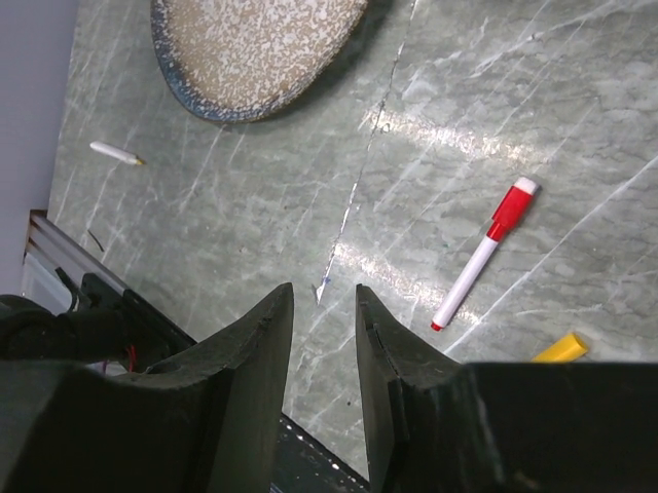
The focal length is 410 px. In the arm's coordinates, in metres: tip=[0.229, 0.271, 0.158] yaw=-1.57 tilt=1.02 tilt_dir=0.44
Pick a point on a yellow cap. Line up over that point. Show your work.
Yellow cap: pixel (558, 350)
Spot straight below the gripper: (456, 272)
Gap right in the image ~ 0.061 m
Gap up in the image ~ -0.042 m
Image right, in the arm's axes = (cos(yaw), sin(yaw)) = (cos(-1.57), sin(-1.57)) = (0.001, -1.000)
Image up, in the arm's axes = (-sin(yaw), cos(yaw)) = (1.000, 0.001)
Move = gap right * image right + gap up * image up = 0.061 * (0.001, -1.000) + (-0.042) * (1.000, 0.001) = (-0.042, -0.061) m
Goal = tip + move = (0.229, 0.271) + (-0.042, -0.061) = (0.187, 0.210) m
Length of the move = sqrt((-0.042)**2 + (-0.061)**2) = 0.074 m
Already lined up (within 0.02 m)? 0.074 >= 0.02, so no
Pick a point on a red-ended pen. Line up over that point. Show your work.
Red-ended pen: pixel (481, 255)
Spot straight below the gripper: (456, 272)
Gap right in the image ~ 0.019 m
Gap up in the image ~ 0.012 m
Image right, in the arm's axes = (cos(yaw), sin(yaw)) = (cos(-1.57), sin(-1.57)) = (0.001, -1.000)
Image up, in the arm's axes = (-sin(yaw), cos(yaw)) = (1.000, 0.001)
Move = gap right * image right + gap up * image up = 0.019 * (0.001, -1.000) + 0.012 * (1.000, 0.001) = (0.012, -0.019) m
Goal = tip + move = (0.229, 0.271) + (0.012, -0.019) = (0.241, 0.252) m
Length of the move = sqrt(0.012**2 + (-0.019)**2) = 0.022 m
Already lined up (within 0.02 m)? 0.022 >= 0.02, so no
